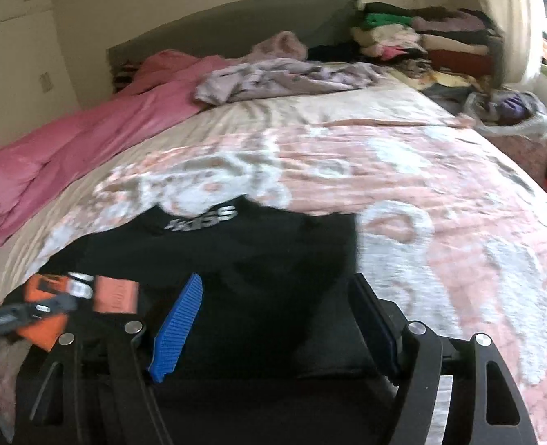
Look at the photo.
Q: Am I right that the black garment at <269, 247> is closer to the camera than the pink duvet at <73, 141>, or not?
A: Yes
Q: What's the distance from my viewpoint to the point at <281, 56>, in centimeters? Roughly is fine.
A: 127 cm
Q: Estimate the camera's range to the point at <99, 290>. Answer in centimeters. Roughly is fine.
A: 24 cm
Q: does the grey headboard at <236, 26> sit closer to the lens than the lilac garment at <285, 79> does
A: No
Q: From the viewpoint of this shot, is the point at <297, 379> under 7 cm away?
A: No
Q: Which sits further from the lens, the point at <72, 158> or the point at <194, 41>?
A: The point at <194, 41>
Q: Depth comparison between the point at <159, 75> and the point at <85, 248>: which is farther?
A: The point at <159, 75>
